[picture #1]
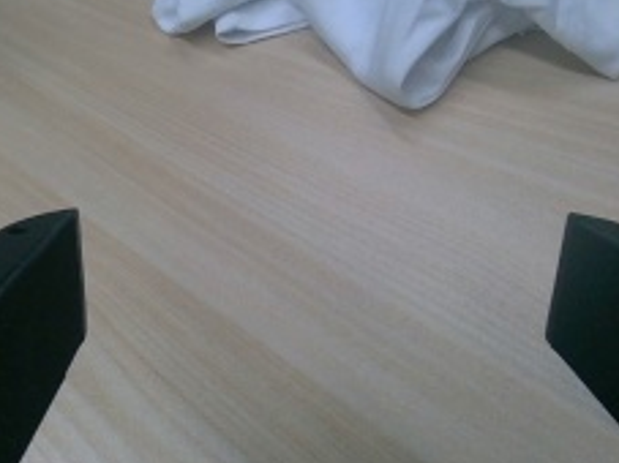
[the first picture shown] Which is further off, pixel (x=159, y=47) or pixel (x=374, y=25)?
Of pixel (x=159, y=47) and pixel (x=374, y=25), the camera is farther from pixel (x=159, y=47).
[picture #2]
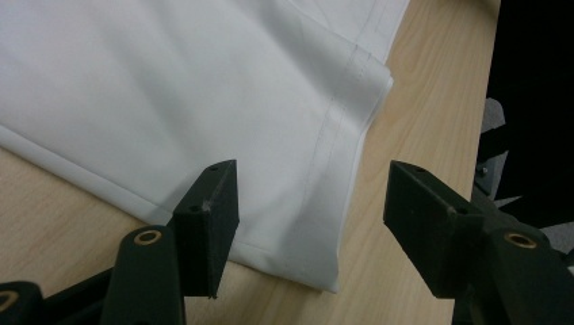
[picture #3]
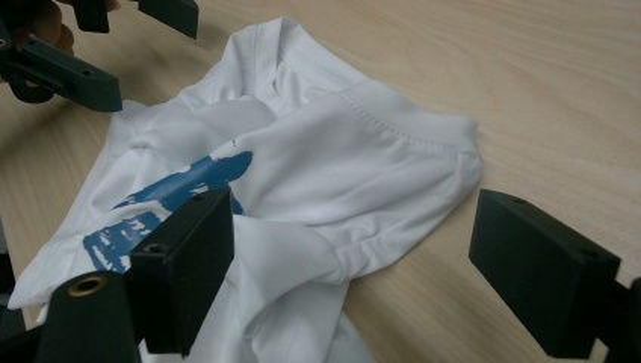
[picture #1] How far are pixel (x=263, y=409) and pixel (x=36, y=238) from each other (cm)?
As the crow flies, pixel (x=263, y=409) to pixel (x=36, y=238) is 9.0 cm.
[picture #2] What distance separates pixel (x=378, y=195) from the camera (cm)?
The range from the camera to pixel (x=378, y=195) is 14.4 cm.
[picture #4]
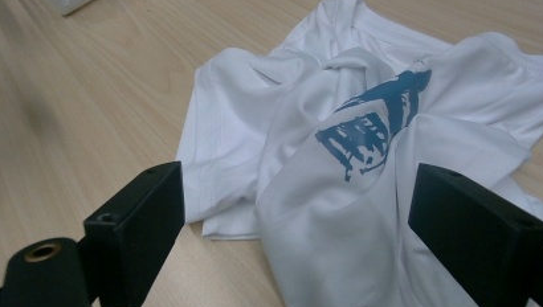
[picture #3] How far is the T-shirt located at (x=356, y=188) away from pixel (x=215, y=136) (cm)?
The real-world distance between the T-shirt located at (x=356, y=188) and pixel (x=215, y=136) is approximately 6.4 cm.
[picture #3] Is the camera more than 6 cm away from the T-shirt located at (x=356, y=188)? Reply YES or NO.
YES.
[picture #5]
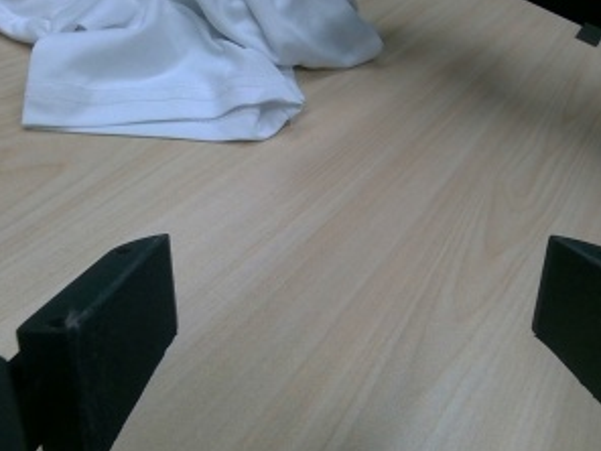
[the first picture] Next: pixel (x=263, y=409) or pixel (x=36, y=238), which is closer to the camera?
For pixel (x=263, y=409) versus pixel (x=36, y=238), closer to the camera is pixel (x=36, y=238).
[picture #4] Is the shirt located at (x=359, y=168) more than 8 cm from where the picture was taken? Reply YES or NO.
YES.
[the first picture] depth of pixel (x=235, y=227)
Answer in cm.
Relative to the camera, pixel (x=235, y=227) sits at a depth of 18.0 cm.
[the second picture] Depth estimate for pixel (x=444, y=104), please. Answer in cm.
The camera sees pixel (x=444, y=104) at a depth of 19.8 cm.
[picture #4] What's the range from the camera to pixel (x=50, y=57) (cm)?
Judging by eye, pixel (x=50, y=57) is 26.8 cm from the camera.
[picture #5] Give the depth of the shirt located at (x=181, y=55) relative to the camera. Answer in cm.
Judging by eye, the shirt located at (x=181, y=55) is 24.2 cm from the camera.
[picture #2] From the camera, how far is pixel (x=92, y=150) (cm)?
Judging by eye, pixel (x=92, y=150) is 9.7 cm from the camera.
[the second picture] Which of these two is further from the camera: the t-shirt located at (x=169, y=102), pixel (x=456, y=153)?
From the camera's viewpoint, the farther of the t-shirt located at (x=169, y=102) and pixel (x=456, y=153) is pixel (x=456, y=153).
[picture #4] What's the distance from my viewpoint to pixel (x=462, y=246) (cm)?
Pixel (x=462, y=246) lies at roughly 7.5 cm from the camera.
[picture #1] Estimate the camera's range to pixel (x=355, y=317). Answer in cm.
Along the camera's viewing axis, pixel (x=355, y=317) is 15.7 cm out.
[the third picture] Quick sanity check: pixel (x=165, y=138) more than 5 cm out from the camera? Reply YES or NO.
YES.
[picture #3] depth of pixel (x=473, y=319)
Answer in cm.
From the lens, pixel (x=473, y=319) is about 11.2 cm away.
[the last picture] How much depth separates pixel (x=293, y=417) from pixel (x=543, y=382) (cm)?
The additional distance from the camera to pixel (x=543, y=382), beyond pixel (x=293, y=417), is 2.2 cm.
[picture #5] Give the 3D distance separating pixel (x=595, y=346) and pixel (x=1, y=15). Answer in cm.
A straight line from pixel (x=595, y=346) to pixel (x=1, y=15) would be 29.9 cm long.
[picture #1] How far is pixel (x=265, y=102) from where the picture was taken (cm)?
Pixel (x=265, y=102) sits 20.8 cm from the camera.
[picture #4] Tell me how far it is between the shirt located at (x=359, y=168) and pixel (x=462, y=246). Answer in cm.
Between the shirt located at (x=359, y=168) and pixel (x=462, y=246), the distance is 5.5 cm.
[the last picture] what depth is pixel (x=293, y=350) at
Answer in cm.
Seen from the camera, pixel (x=293, y=350) lies at a depth of 15.5 cm.
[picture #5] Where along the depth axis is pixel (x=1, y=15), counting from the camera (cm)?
Pixel (x=1, y=15) appears at a camera distance of 23.9 cm.
